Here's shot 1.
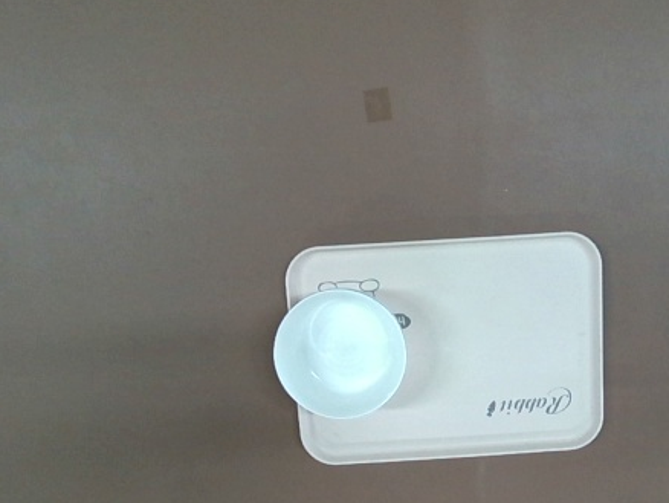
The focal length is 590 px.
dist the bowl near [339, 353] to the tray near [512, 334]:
17.2 centimetres
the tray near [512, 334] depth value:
59.1 centimetres
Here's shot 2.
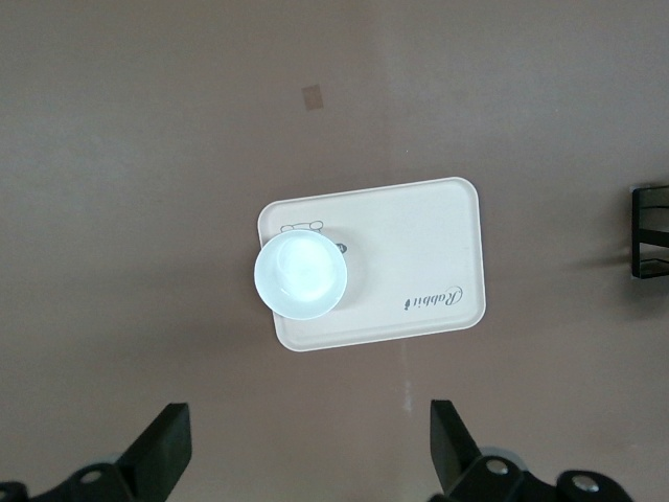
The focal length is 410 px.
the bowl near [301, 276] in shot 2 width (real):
12.3 centimetres
